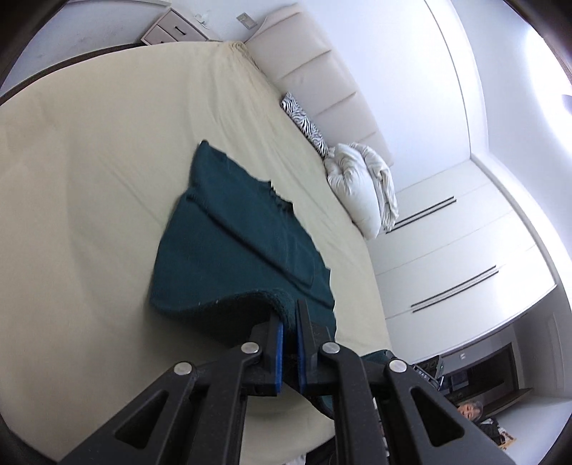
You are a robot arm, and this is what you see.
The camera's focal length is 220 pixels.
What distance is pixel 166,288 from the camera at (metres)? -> About 0.211 meters from the camera.
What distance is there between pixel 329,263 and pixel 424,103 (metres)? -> I get 2.250 meters.
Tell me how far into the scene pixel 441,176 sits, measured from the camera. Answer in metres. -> 2.241 meters from the camera.
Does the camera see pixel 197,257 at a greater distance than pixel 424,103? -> no
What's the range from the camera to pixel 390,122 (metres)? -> 1.828 meters, roughly.
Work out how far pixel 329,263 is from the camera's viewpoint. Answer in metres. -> That's 0.751 meters.
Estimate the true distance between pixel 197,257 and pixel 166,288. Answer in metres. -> 0.070 meters
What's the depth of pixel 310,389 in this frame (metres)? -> Roughly 0.065 meters.
